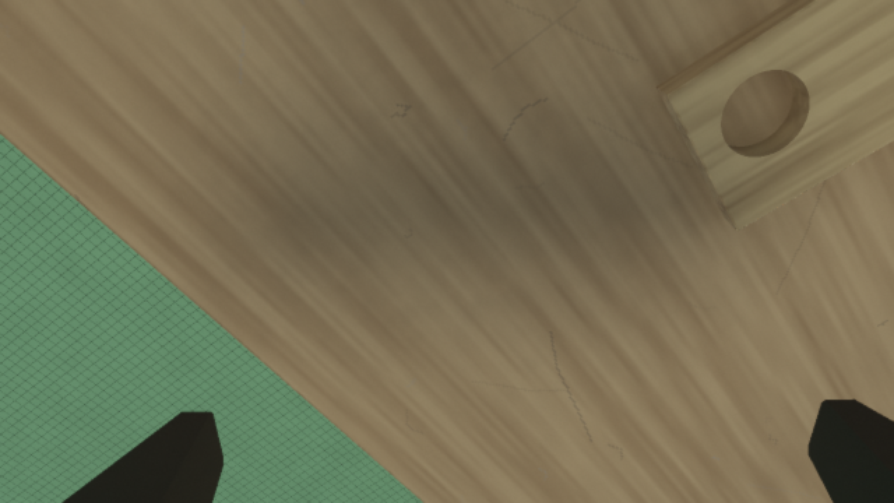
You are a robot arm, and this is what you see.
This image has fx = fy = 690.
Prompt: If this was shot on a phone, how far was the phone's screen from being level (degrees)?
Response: 29

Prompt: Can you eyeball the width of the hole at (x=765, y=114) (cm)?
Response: 2.4

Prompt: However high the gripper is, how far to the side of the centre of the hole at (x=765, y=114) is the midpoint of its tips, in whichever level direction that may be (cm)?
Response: 8.4

